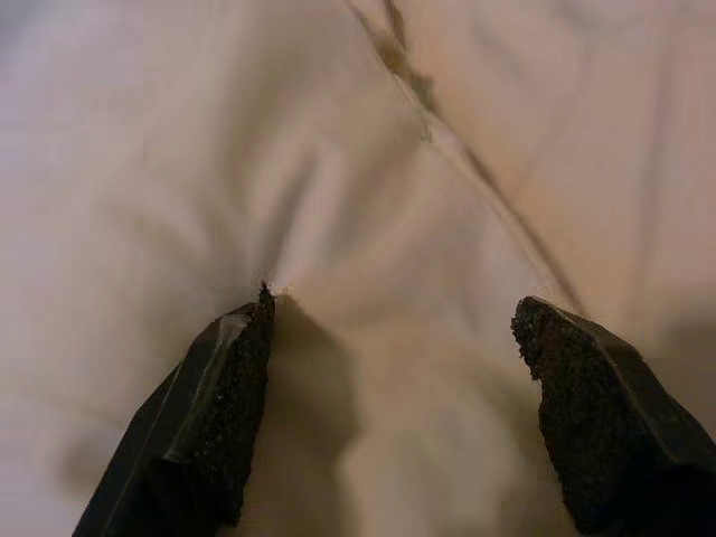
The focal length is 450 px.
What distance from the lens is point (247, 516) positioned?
0.089 metres

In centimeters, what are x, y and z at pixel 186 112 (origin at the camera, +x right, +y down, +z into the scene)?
(-4.4, -3.8, 11.4)

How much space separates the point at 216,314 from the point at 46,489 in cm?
4.4

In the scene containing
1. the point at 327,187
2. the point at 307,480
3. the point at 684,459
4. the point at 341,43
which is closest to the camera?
the point at 684,459

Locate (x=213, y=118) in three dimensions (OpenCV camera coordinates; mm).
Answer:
(-38, -37, 116)

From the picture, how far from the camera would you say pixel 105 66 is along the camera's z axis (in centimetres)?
11.9

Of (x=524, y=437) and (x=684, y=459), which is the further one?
(x=524, y=437)

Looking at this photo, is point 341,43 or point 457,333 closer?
point 457,333

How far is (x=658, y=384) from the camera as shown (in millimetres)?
73

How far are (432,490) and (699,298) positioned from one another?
0.082m

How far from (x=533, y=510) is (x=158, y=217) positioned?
0.101 m

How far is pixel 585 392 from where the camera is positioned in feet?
0.268

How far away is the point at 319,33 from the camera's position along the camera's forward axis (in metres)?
0.140

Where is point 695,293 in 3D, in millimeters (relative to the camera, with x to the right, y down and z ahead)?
(84, 8, 114)

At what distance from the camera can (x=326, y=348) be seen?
0.105 meters

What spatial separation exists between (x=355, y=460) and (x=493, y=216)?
0.068m

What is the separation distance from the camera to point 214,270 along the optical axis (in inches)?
4.12

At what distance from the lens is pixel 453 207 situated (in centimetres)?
11.8

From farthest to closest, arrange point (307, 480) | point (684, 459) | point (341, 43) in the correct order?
1. point (341, 43)
2. point (307, 480)
3. point (684, 459)

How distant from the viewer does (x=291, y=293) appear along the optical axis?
0.359 feet

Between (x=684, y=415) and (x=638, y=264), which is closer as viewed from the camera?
(x=684, y=415)

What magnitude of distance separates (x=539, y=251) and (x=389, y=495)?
0.070 metres

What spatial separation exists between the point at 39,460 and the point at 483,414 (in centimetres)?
8.6
